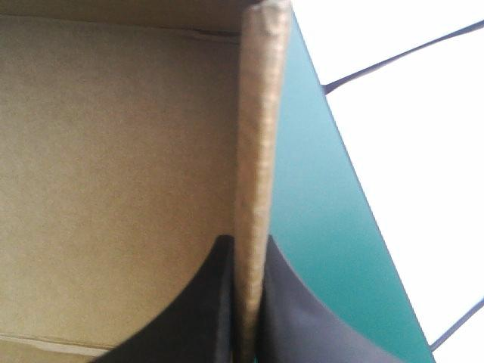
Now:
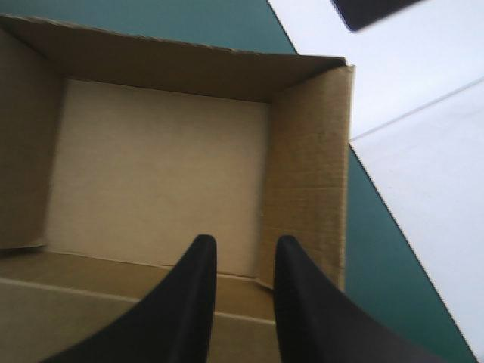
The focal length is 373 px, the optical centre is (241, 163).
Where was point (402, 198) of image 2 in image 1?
[376, 186]
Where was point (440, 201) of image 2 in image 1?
[417, 188]
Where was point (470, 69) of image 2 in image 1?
[468, 17]
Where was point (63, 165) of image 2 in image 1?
out of view
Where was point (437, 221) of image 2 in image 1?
[411, 212]
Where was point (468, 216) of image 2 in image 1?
[444, 205]
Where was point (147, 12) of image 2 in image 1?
out of view
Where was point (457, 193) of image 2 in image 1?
[436, 178]
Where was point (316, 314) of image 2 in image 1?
on the gripper
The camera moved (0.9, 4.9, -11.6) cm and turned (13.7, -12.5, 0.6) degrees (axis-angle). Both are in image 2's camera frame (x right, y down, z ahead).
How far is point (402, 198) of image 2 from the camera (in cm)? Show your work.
Same point in image 1: (376, 186)
Lens distortion: small
Without the rotation = (376, 186) rotated by (-13.7, 12.5, -0.6) degrees = (488, 285)
Disparity in y = 285 - 198 = 87 px
Pixels from centre = 285 - 163 = 122 px
Depth = (focal length * move down - pixels from centre * move ahead) / disparity = (373 * 4.9 - 122 * (-11.6)) / 87 = (1827.7 - (-1415.2)) / 87 = 3242.9 / 87 = 37.3 cm
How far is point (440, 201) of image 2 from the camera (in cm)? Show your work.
Same point in image 1: (417, 188)
Lens distortion: small
Without the rotation = (417, 188) rotated by (-13.7, 12.5, -0.6) degrees = (544, 289)
Disparity in x = 544 - 440 = 104 px
Pixels from centre = 544 - 241 = 303 px
Depth = (focal length * move right - pixels from centre * move ahead) / disparity = (373 * 0.9 - 303 * (-11.6)) / 104 = (335.7 - (-3514.8)) / 104 = 3850.5 / 104 = 37.0 cm
